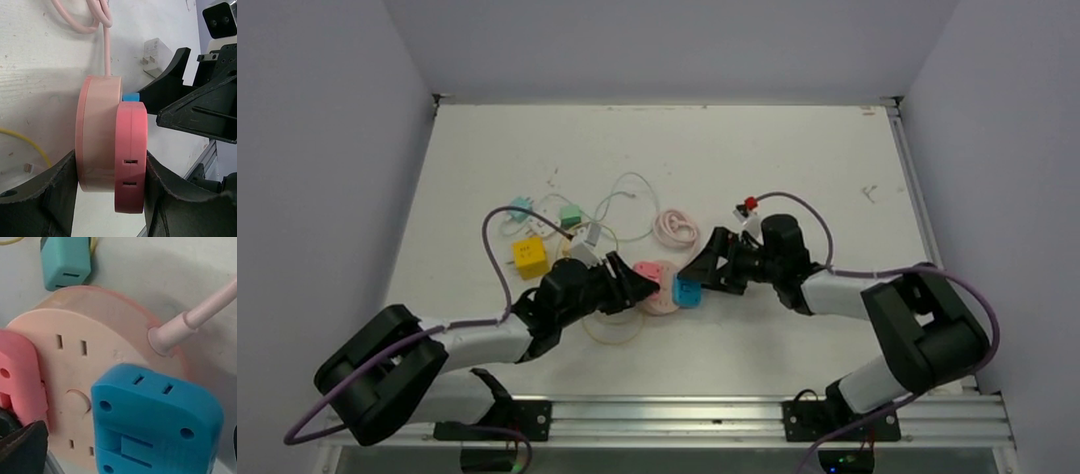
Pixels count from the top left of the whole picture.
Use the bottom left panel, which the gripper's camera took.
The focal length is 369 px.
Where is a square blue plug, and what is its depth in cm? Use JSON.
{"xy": [157, 438], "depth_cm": 14.3}
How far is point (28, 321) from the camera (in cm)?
16.6
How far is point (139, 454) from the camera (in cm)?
15.3
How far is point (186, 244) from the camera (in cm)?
19.0
